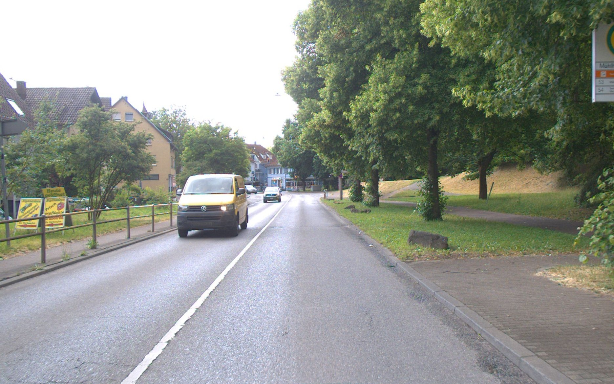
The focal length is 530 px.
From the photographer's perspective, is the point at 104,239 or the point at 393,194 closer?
the point at 104,239

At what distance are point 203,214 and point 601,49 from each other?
12717mm

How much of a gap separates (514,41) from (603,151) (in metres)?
19.2

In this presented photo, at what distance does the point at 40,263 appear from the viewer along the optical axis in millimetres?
10661

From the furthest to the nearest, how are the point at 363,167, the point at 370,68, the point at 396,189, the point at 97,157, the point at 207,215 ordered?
the point at 396,189
the point at 363,167
the point at 97,157
the point at 370,68
the point at 207,215

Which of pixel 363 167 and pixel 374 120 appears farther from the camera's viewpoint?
pixel 363 167

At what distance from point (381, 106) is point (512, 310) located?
10.2 metres

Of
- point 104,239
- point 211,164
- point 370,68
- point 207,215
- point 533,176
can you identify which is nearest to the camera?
point 104,239

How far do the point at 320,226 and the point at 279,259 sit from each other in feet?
30.9

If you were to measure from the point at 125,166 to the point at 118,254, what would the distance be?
1053cm

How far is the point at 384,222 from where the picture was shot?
19932 mm

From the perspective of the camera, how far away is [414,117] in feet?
52.5

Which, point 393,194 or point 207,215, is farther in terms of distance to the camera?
point 393,194

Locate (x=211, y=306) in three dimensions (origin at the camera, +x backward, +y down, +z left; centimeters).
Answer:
(-698, 143, 126)

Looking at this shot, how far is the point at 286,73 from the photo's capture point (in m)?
33.4

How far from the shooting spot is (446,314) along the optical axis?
21.7ft

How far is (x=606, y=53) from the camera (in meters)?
6.54

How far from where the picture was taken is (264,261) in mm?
11146

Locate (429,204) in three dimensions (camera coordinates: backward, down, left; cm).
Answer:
(-2029, 45, -472)

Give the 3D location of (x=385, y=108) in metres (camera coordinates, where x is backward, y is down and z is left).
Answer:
(-15.93, -2.41, -2.37)

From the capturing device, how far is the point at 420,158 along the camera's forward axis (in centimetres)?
2239

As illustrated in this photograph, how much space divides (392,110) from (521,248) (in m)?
6.04

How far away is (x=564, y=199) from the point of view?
25.2m
